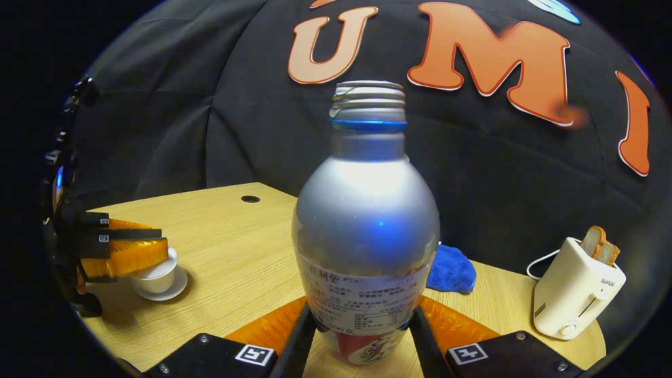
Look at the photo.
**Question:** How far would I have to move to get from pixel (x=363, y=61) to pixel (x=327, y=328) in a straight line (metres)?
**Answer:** Best guess: 0.50 metres.

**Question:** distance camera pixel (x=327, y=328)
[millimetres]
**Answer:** The camera is 93 millimetres from pixel (x=327, y=328).

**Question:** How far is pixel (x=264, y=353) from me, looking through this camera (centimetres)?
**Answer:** Its depth is about 6 centimetres.

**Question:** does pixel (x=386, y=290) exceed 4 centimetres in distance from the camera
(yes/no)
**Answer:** yes

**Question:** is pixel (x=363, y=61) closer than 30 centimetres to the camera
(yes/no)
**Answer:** no

